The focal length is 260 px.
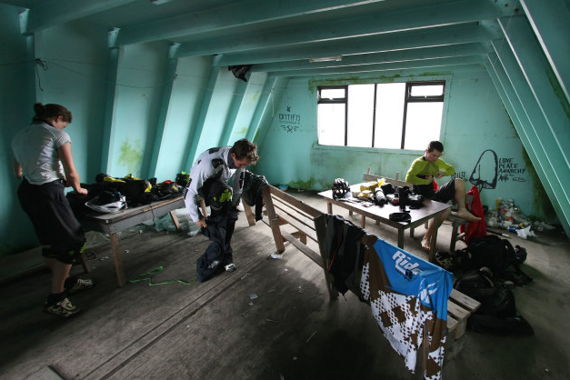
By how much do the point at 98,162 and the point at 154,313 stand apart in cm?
282

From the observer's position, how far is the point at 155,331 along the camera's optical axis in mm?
2613

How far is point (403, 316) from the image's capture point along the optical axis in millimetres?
1834

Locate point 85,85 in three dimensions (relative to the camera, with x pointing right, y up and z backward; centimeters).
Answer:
(-285, 149, -374)

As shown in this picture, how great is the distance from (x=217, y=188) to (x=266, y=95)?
4231mm

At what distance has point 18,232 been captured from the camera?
3764 millimetres

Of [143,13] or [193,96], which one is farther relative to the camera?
[193,96]

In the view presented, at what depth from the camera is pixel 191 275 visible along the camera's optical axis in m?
3.50

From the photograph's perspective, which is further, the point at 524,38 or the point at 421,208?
the point at 421,208

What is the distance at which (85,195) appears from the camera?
3.22 metres

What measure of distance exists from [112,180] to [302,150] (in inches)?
189

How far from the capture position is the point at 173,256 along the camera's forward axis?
397 cm

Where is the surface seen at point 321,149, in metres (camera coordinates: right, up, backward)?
(0.98, 1.10, -7.09)

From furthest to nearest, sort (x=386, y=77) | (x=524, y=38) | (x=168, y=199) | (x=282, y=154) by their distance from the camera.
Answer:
(x=282, y=154), (x=386, y=77), (x=168, y=199), (x=524, y=38)

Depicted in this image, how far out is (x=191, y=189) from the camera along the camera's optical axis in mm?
2945

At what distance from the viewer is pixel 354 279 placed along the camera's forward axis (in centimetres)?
226

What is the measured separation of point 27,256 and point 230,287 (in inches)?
117

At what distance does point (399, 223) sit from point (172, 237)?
12.1 feet

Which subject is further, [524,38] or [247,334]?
[247,334]

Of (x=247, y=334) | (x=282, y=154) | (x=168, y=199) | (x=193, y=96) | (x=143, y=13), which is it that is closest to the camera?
(x=247, y=334)

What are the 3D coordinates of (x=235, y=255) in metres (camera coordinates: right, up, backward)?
(-0.77, -1.00, -4.01)

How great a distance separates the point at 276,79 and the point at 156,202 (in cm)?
429

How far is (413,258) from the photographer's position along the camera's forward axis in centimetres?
172
